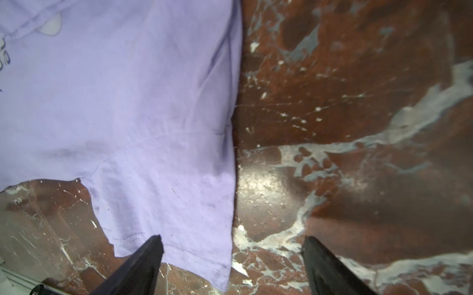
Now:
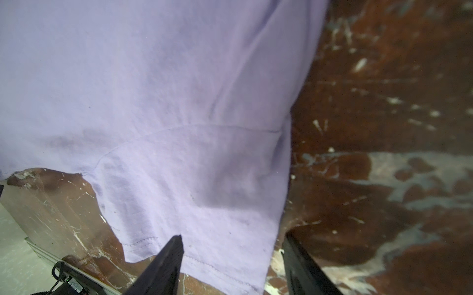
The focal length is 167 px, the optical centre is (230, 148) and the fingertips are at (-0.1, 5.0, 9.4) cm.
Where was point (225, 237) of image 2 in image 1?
[199, 221]
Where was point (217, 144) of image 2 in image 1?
[189, 146]
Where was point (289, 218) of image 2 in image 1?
[241, 198]
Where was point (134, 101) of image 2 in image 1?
[130, 118]
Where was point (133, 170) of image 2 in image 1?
[126, 172]
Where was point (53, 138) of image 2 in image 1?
[56, 150]
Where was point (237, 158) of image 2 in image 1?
[202, 155]
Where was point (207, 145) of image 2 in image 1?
[182, 148]
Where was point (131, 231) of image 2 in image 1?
[122, 227]
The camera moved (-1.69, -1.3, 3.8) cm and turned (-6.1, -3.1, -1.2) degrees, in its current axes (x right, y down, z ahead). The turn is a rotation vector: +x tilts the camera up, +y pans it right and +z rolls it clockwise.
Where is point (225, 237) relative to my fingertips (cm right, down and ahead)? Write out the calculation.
In image 1: (199, 221)
Lens distortion: small
Corrected for the turn = (199, 221) rotated by (6.1, 3.1, 1.2) degrees = (208, 200)
Parallax in y = 200 - 237 = -37 px
Pixels from centre = 200 - 148 = 52 px
Depth = (focal length × move down - pixels from centre × move ahead) / parallax = (167 × (-1.3) - 52 × 3.8) / (-37) = (-217.1 - 197.6) / (-37) = -414.7 / (-37) = 11.2 cm
Right of the camera ≈ -0.4 cm
Down from the camera ≈ 5.6 cm
Offset = (right, down, depth) - fingertips = (-0.4, 5.6, 11.2) - (-0.1, 5.0, 9.4) = (-0.3, 0.6, 1.8) cm
Between the fingers? maybe
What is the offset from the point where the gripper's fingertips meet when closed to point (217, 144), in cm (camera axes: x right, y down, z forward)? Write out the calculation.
In image 1: (189, 146)
Lens distortion: small
Corrected for the turn = (189, 146) rotated by (6.1, 3.1, 1.2) degrees = (198, 127)
Parallax in x = 198 - 217 = -19 px
Pixels from centre = 198 - 230 = -32 px
Depth = (focal length × move right - pixels from centre × move ahead) / parallax = (167 × (-1.69) - (-32) × 3.8) / (-19) = (-282.23 - (-121.6)) / (-19) = -160.63 / (-19) = 8.5 cm
Right of the camera = (x - centre x) × depth / focal length = (217 - 230) × 8.5 / 167 = -0.7 cm
Down from the camera = (y - centre y) × depth / focal length = (144 - 148) × 8.5 / 167 = -0.2 cm
Offset = (right, down, depth) - fingertips = (-0.7, -0.2, 8.5) - (-0.1, 5.0, 9.4) = (-0.6, -5.2, -0.9) cm
Between the fingers? no
